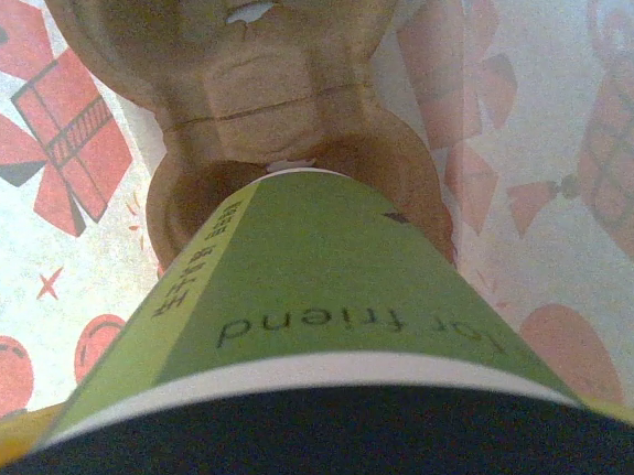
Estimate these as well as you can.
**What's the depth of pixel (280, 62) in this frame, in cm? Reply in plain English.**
The range from the camera to pixel (280, 62) is 14.5 centimetres.

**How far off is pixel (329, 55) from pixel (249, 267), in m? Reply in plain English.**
The estimated distance from pixel (329, 55) to pixel (249, 267) is 0.104 metres.

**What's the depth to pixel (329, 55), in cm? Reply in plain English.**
Looking through the camera, pixel (329, 55) is about 14.8 centimetres away.

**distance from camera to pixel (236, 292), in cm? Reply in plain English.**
The estimated depth of pixel (236, 292) from the camera is 6.3 centimetres.

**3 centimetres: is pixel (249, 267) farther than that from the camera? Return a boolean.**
true

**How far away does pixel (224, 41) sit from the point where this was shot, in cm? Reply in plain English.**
The distance from the camera to pixel (224, 41) is 14.9 centimetres.

